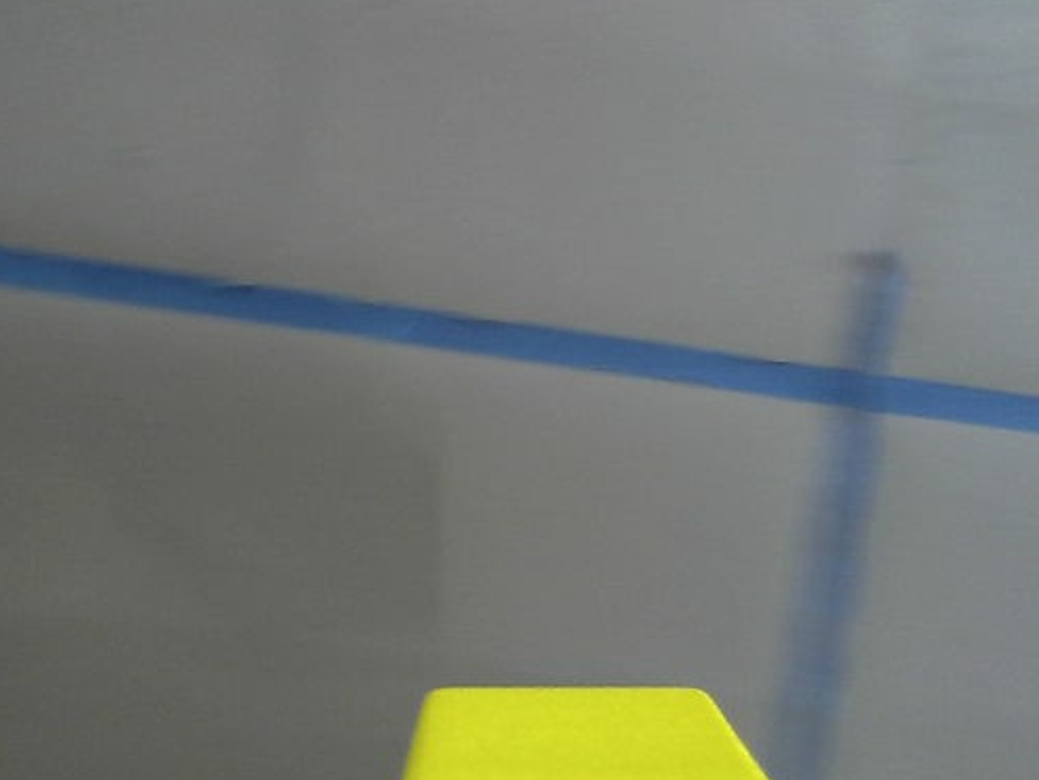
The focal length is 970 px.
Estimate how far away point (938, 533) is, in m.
0.249
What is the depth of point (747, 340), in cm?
24.7
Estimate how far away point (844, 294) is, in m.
0.250
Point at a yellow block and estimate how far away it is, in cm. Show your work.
Location: (514, 770)
Opposite edges: (406, 771), (761, 771)
Size in pixels = 761 - 406 = 355 px
True size ≈ 4.9 cm
Distance from the camera = focal length × true size / size in pixels = 970 × 4.9 / 355 = 13.4 cm
